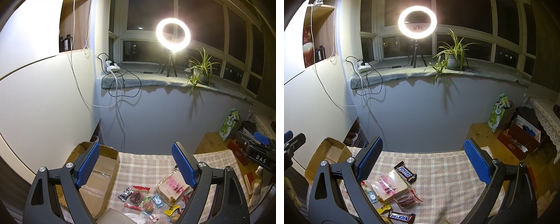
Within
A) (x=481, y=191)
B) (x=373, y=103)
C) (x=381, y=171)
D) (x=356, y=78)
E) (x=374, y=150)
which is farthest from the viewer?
(x=373, y=103)

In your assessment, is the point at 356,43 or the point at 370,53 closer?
the point at 356,43

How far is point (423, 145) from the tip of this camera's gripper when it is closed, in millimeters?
887

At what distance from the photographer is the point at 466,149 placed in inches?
4.14

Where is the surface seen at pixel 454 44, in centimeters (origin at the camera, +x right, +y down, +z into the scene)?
(40.4, -82.3, 113.5)

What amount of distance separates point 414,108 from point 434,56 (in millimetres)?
809

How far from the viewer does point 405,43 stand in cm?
113.4

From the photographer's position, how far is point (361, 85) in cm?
61.5

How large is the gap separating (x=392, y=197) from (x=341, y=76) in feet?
2.405

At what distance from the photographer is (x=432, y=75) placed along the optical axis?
60.4cm

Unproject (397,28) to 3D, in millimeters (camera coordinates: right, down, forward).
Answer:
(-303, -964, 969)

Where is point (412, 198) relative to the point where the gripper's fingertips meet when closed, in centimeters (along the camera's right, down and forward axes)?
(-2.9, 21.9, 9.3)

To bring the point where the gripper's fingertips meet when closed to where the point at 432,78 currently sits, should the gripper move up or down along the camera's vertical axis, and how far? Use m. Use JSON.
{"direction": "up", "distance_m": 0.223}

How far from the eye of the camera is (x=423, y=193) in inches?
9.96

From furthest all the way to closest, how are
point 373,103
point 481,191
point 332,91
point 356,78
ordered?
point 373,103 > point 356,78 > point 332,91 > point 481,191

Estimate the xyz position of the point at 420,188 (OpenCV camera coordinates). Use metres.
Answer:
(-0.005, 0.253, 0.267)

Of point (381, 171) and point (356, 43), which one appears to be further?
point (356, 43)

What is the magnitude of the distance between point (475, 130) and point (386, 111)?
2.344 feet

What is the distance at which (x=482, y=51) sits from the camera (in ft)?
3.804

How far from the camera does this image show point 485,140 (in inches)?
27.06

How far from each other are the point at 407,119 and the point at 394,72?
0.362 m

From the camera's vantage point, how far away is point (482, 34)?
990mm

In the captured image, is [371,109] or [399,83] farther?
[371,109]

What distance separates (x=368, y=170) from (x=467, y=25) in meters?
1.551

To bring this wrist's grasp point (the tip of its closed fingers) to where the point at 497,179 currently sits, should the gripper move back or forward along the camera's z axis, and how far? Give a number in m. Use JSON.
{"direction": "back", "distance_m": 0.083}

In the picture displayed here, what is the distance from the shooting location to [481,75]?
23.68 inches

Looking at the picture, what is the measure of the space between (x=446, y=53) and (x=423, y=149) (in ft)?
2.847
